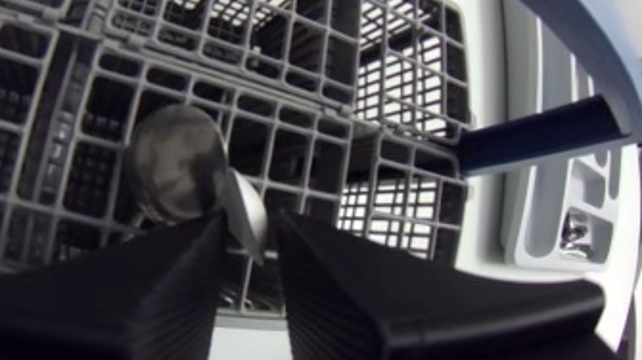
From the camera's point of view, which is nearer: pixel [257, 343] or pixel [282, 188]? pixel [282, 188]
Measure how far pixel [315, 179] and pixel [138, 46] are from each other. 2.9 inches
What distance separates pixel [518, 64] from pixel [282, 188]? 14.4 inches
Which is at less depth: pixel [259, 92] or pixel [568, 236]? pixel [259, 92]
